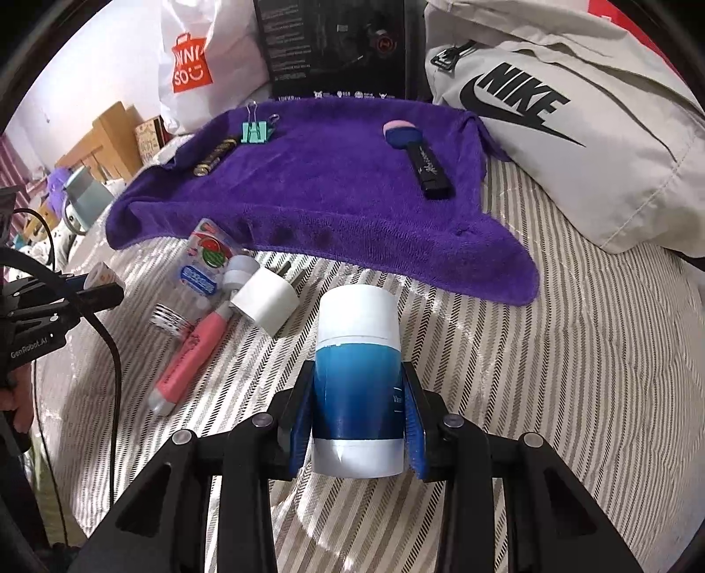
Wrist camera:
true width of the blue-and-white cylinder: 3.2 cm
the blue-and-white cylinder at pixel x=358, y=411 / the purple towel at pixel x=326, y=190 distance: 18.0 cm
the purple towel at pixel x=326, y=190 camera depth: 21.0 cm
